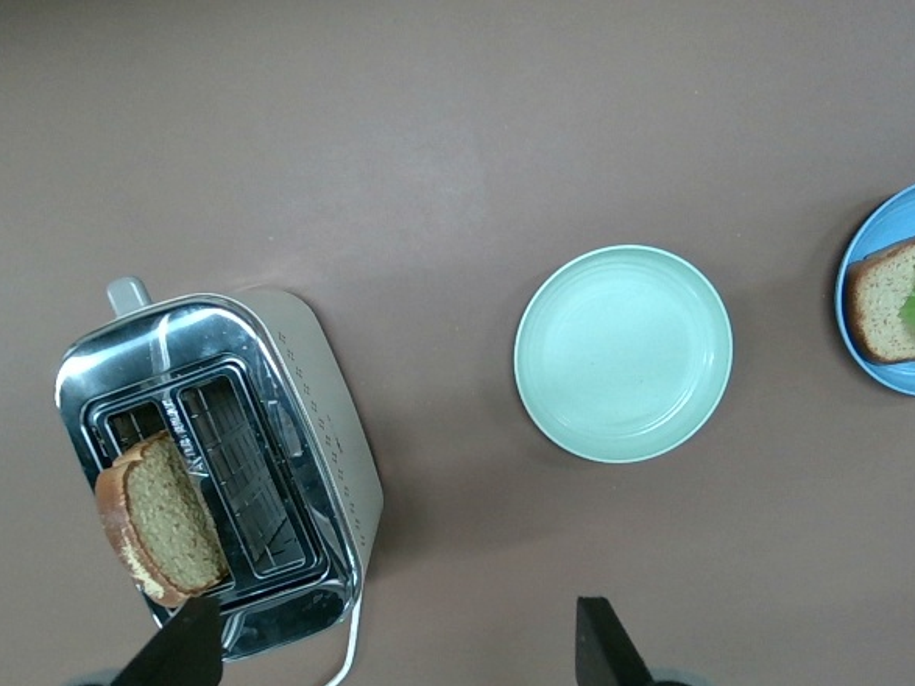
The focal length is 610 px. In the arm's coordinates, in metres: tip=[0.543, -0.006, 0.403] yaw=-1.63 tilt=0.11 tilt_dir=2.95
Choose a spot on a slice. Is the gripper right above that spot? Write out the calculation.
Slice: pixel (158, 523)
Going straight down, the gripper lands at: (433, 362)
Error right in the picture ≈ -0.171 m
Error up in the picture ≈ -0.064 m
Picture right, in the arm's axes = (cos(yaw), sin(yaw)) = (cos(-1.63), sin(-1.63)) = (-0.059, -0.998)
Picture up, in the arm's axes = (-sin(yaw), cos(yaw)) = (0.998, -0.059)
Move = error right × picture right + error up × picture up = -0.171 × (-0.059, -0.998) + (-0.064) × (0.998, -0.059) = (-0.054, 0.174) m
New position = tip + move = (0.543, -0.006) + (-0.054, 0.174) = (0.489, 0.168) m
Length of the move = √((-0.054)² + 0.174²) = 0.182 m
Lined up (within 0.02 m)? 0.182 ≥ 0.02, so no
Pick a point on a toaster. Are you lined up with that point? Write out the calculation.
Toaster: pixel (234, 373)
Going straight down, the gripper lands at: (433, 362)
Error right in the picture ≈ -0.123 m
Error up in the picture ≈ 0.026 m
Picture right, in the arm's axes = (cos(yaw), sin(yaw)) = (cos(-1.63), sin(-1.63)) = (-0.059, -0.998)
Picture up, in the arm's axes = (-sin(yaw), cos(yaw)) = (0.998, -0.059)
Move = error right × picture right + error up × picture up = -0.123 × (-0.059, -0.998) + 0.026 × (0.998, -0.059) = (0.033, 0.121) m
New position = tip + move = (0.543, -0.006) + (0.033, 0.121) = (0.576, 0.115) m
Length of the move = √(0.033² + 0.121²) = 0.125 m
Lined up (within 0.02 m)? 0.125 ≥ 0.02, so no
